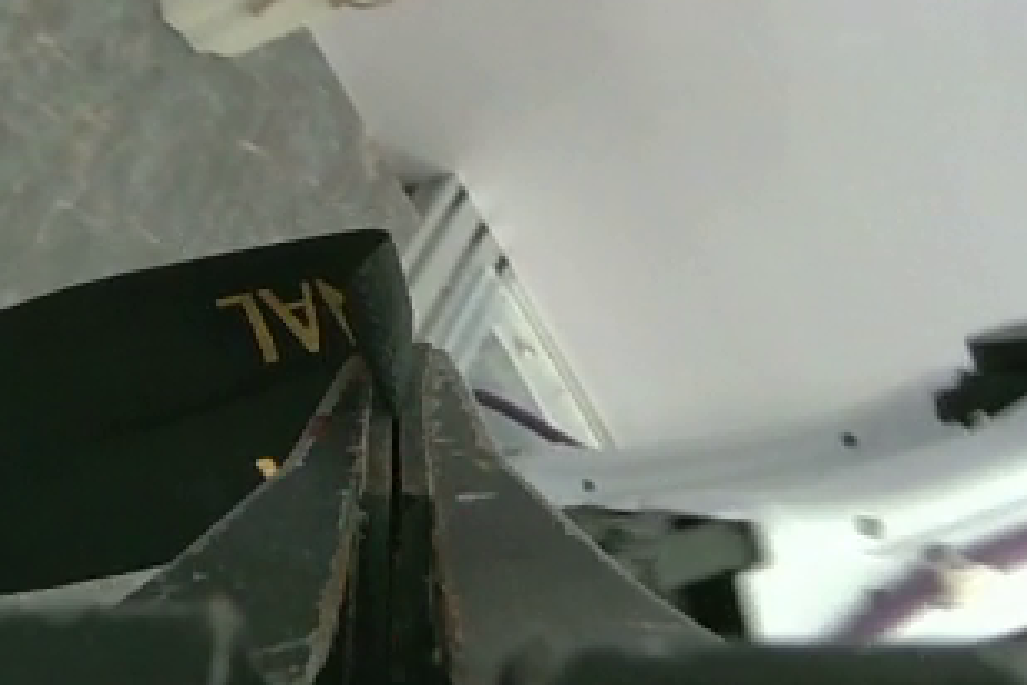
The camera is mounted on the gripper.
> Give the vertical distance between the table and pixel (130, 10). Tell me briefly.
It's 0.0 cm up.
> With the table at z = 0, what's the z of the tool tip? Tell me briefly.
The drop is 36.5 cm.
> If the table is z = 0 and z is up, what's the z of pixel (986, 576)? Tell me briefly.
It's 36.5 cm up.
